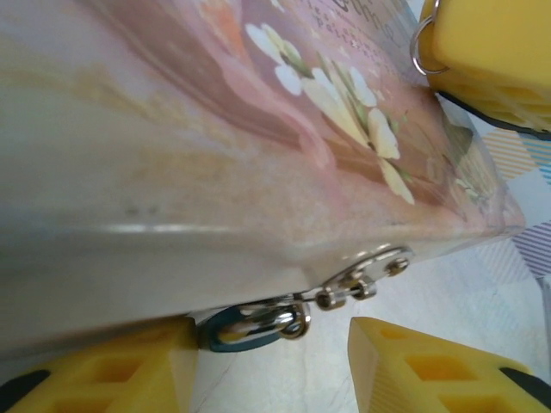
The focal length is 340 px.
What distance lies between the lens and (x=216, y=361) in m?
0.113

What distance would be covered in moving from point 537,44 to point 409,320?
0.568 feet

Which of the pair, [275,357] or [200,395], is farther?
[275,357]

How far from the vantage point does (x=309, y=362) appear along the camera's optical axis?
0.459 feet

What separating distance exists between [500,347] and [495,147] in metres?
0.394

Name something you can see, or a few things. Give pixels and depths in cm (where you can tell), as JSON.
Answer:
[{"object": "pink tin", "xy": [172, 163]}, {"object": "blue padlock", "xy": [233, 333], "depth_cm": 8.9}]

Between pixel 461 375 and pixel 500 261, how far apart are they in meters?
0.445

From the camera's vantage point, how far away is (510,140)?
55.4 centimetres

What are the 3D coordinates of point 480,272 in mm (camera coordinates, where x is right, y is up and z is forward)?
(220, -68, 351)

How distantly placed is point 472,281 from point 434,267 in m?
0.081

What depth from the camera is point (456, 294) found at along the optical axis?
28.1 cm

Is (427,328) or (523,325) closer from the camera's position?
(427,328)

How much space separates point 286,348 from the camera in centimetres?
13.5

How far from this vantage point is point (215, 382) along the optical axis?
0.109 m

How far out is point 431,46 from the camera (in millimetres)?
89

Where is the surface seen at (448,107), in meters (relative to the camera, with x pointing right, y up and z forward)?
(0.067, 0.038, 0.126)

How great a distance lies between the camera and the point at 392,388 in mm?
63

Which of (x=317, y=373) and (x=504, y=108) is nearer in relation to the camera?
(x=504, y=108)
